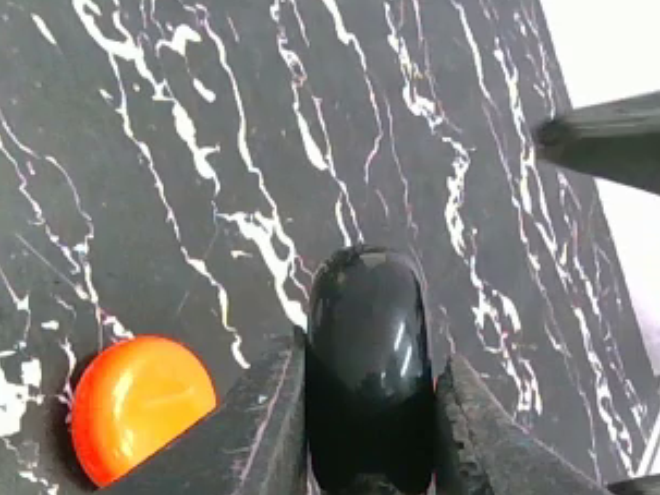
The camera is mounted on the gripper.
### Please report the distance between the lens and the black round charging case near <371, 328>.
5.2 inches

### Need depth of the spot at pixel <155, 190> from the camera.
11.8 inches

### What distance is the spot at pixel <469, 57> from the camera at?
20.8 inches

### What's the straight distance from the spot at pixel <469, 57> over to the spot at pixel <632, 304>?
11.6 inches

